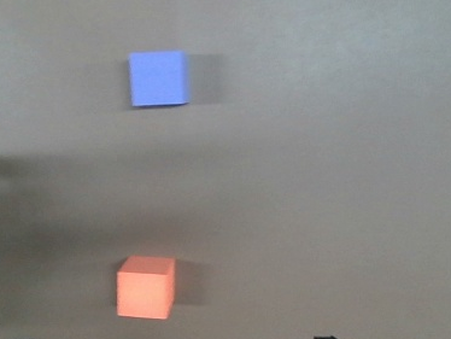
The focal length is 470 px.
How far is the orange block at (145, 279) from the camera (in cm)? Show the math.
True size ≈ 7.7 cm
Edge pixels: (144, 318), (147, 257)
Size in the image = √((147 - 144)² + (318 - 257)²) = 61 px
Distance from the camera = focal length × true size / size in the image = 470 × 7.7 / 61 = 59.3 cm
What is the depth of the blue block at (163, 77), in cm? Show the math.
True size ≈ 6.5 cm
Edge pixels: (131, 79), (187, 77)
Size in the image = √((187 - 131)² + (79 - 77)²) = 56 px
Distance from the camera = focal length × true size / size in the image = 470 × 6.5 / 56 = 54.6 cm
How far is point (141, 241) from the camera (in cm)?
63.8
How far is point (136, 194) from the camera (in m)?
0.625
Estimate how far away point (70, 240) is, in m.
0.647
